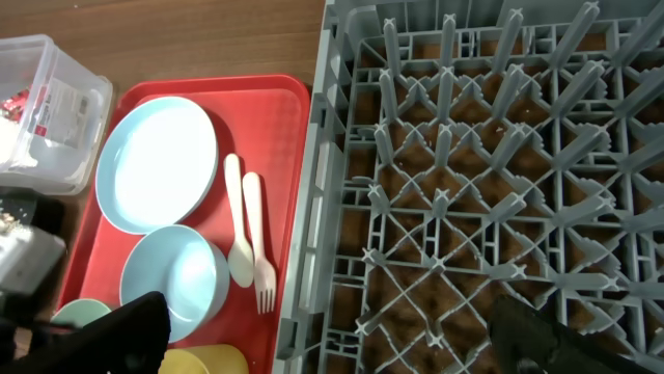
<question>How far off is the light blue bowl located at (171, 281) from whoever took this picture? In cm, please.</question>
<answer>39.2 cm</answer>
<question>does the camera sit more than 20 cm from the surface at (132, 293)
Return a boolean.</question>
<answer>true</answer>
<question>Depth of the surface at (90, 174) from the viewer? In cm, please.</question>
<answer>47.7 cm</answer>
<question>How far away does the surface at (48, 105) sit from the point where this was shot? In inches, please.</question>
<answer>16.2 in</answer>
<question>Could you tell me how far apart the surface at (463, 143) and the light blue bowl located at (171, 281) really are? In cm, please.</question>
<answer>35.8 cm</answer>
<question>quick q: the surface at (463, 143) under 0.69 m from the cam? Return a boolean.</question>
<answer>true</answer>
